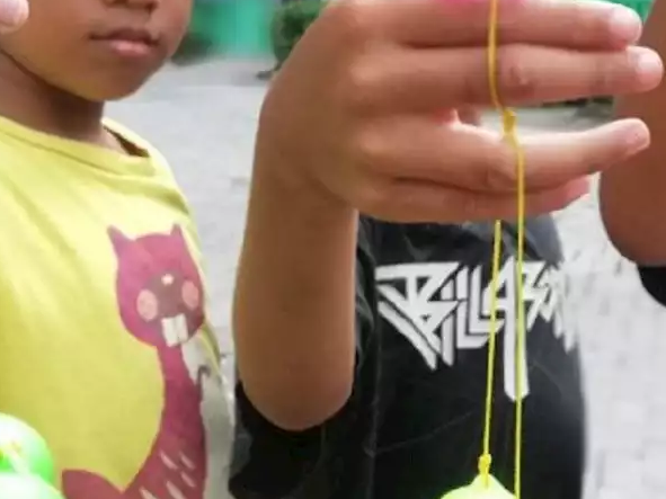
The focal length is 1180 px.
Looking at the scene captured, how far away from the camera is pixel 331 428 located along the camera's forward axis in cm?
56

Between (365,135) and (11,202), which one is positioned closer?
(365,135)

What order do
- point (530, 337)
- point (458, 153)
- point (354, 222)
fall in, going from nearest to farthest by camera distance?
point (458, 153)
point (354, 222)
point (530, 337)

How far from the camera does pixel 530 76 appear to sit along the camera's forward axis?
1.09ft

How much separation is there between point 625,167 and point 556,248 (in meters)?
0.27

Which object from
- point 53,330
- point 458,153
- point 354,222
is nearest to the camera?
point 458,153

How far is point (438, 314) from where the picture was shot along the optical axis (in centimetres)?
65

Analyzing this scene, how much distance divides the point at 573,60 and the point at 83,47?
0.34 meters

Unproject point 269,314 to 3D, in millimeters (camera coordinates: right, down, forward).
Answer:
(-24, 25, 452)

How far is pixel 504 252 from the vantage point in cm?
68

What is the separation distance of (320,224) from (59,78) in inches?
10.1

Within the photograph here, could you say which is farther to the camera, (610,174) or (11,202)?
(11,202)

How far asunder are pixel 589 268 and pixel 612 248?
69.2 inches

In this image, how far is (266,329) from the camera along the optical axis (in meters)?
0.46

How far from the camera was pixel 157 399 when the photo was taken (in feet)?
1.99

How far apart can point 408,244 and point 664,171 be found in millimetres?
222

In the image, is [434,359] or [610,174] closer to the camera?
[610,174]

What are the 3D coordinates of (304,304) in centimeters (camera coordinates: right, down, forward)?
(-1, 2, 44)

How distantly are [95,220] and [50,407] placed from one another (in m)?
0.10

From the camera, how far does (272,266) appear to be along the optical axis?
43 centimetres

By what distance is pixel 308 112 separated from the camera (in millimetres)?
370

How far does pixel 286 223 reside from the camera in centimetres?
42

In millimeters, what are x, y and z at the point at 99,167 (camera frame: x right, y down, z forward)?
(-125, -44, 639)
